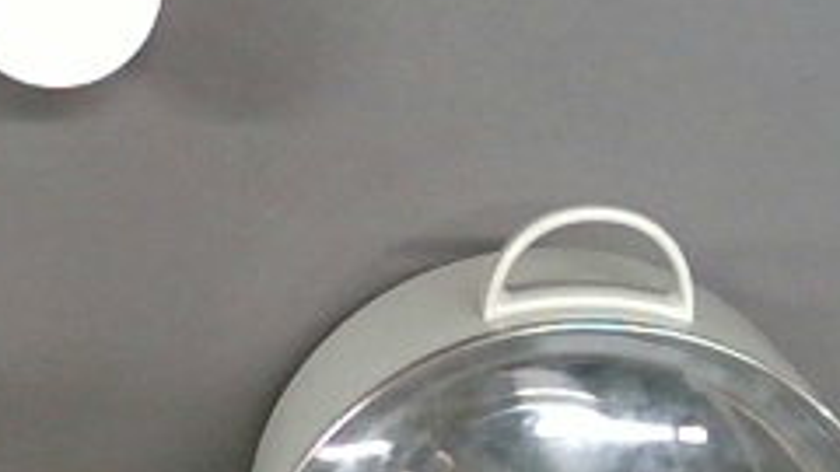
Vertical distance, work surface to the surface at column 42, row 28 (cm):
4
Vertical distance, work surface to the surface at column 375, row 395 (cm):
13
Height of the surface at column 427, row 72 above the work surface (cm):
0
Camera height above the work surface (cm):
58
